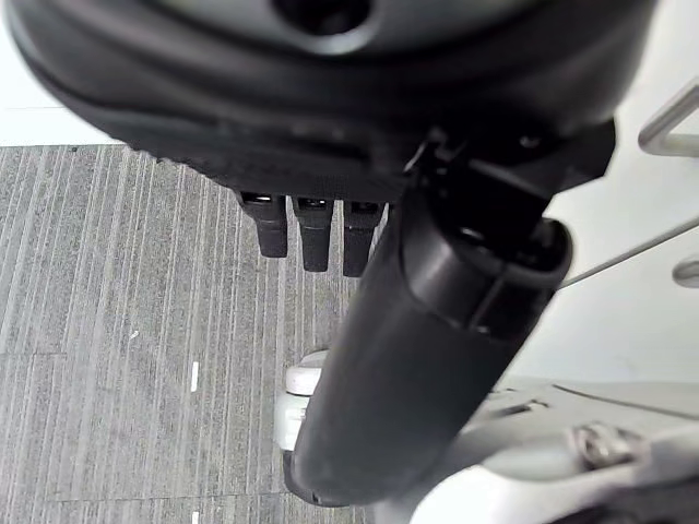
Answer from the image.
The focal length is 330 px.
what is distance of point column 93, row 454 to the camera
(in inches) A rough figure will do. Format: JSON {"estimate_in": 21}
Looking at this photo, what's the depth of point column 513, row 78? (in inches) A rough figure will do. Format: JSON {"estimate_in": 2}
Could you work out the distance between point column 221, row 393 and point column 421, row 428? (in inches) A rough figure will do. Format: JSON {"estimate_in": 24}
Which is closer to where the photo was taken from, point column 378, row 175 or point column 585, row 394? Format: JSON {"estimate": "point column 378, row 175"}
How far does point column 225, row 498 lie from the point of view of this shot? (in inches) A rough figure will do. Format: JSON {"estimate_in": 21}
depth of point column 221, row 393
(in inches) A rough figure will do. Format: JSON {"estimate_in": 23}
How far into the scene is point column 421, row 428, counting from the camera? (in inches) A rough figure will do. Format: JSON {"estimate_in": 3}
